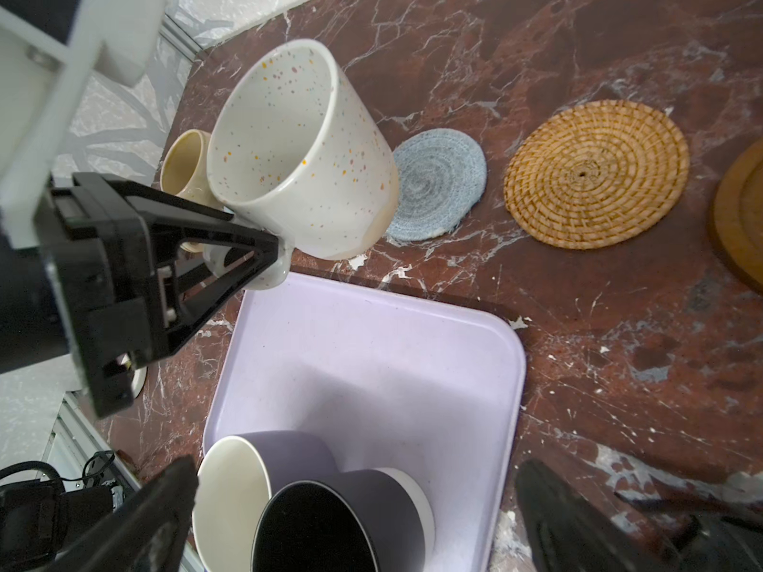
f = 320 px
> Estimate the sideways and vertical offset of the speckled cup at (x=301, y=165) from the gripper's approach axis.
left 2.0 cm; up 6.8 cm
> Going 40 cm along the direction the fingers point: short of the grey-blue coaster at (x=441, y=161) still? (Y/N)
N
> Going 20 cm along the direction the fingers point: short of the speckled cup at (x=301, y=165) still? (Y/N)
N
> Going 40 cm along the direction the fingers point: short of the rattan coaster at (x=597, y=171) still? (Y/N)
N
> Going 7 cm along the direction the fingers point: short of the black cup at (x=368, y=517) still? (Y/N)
N
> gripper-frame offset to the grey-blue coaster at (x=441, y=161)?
right 8.7 cm; up 5.1 cm; forward 25.3 cm
